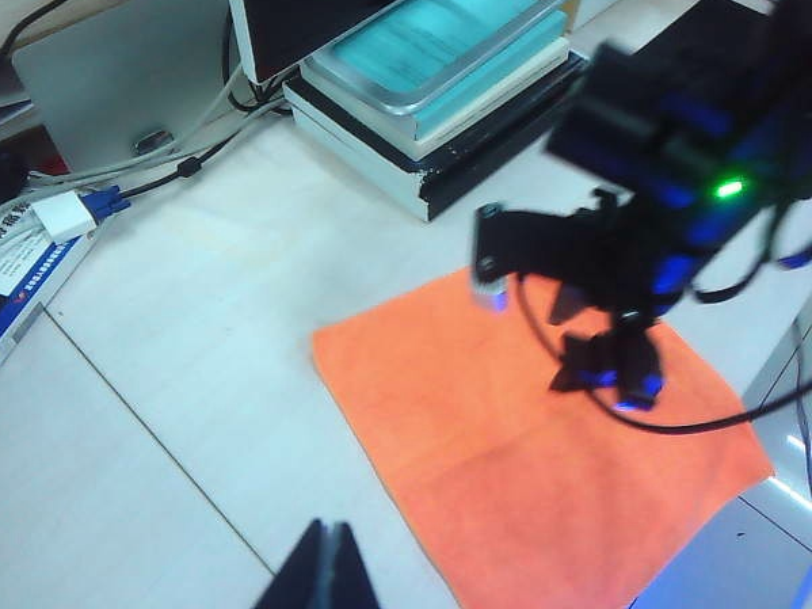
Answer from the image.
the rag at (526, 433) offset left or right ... 11.8 centimetres right
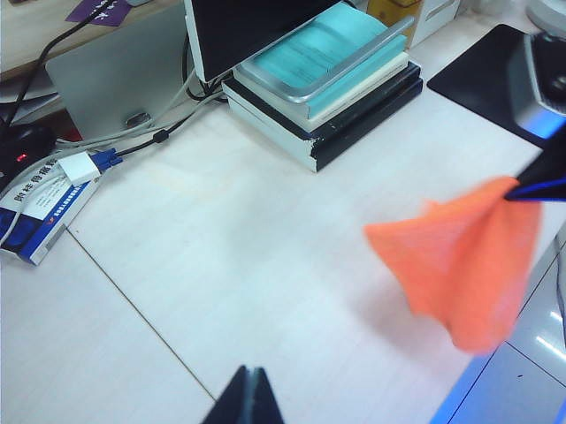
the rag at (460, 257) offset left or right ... 16.7 centimetres right
